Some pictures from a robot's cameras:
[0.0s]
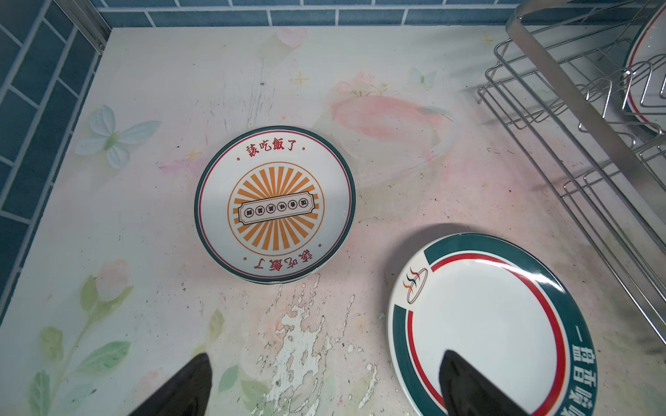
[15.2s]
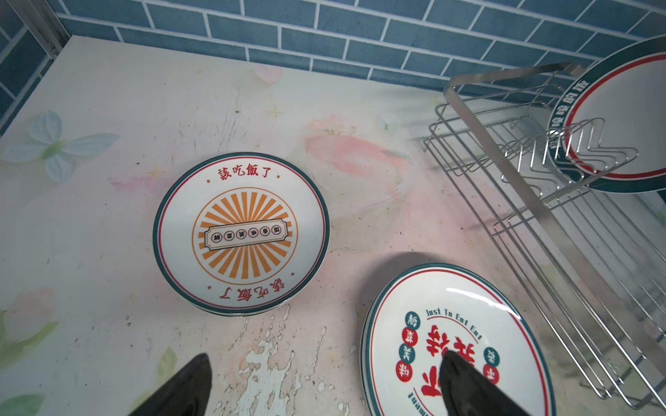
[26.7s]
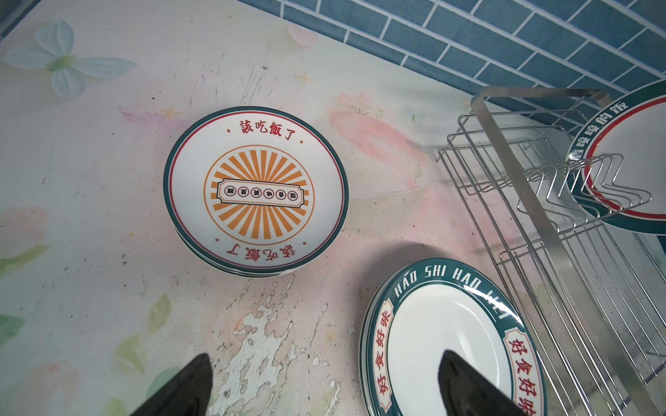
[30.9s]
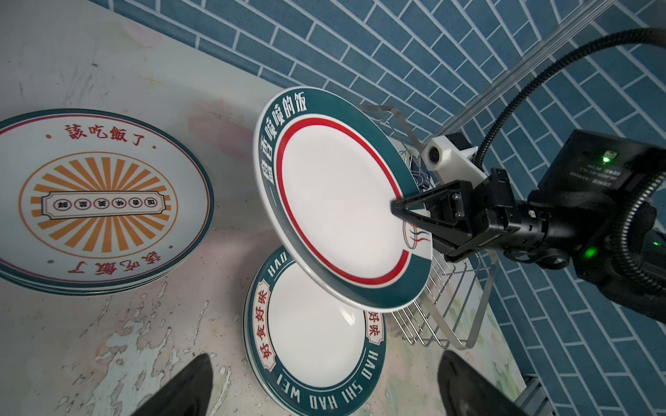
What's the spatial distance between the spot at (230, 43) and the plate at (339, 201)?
45.2 centimetres.
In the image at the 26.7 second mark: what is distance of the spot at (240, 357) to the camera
21.9 centimetres.
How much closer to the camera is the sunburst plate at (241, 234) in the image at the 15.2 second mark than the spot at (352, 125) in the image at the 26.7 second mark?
10.0 centimetres.
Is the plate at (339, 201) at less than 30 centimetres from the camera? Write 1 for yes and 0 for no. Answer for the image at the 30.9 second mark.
1
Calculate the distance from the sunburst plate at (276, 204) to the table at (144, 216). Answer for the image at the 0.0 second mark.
18.1 centimetres.
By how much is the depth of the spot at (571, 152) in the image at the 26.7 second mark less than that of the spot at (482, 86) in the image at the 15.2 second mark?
12.6 centimetres.
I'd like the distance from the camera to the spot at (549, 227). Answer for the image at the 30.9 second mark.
22.5 centimetres.
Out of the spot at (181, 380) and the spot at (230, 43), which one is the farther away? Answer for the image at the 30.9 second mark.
The spot at (230, 43).
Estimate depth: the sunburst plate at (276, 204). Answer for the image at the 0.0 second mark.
27.5 centimetres.
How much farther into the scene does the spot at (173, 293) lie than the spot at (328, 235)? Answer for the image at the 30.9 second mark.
6.0 centimetres.
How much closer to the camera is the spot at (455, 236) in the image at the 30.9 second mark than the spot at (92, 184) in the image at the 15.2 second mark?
5.8 centimetres.
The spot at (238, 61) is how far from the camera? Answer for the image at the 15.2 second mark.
42.4 centimetres.
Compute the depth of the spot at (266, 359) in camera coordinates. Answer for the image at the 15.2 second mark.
24.2 centimetres.
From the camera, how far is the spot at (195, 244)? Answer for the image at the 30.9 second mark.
24.5 centimetres.
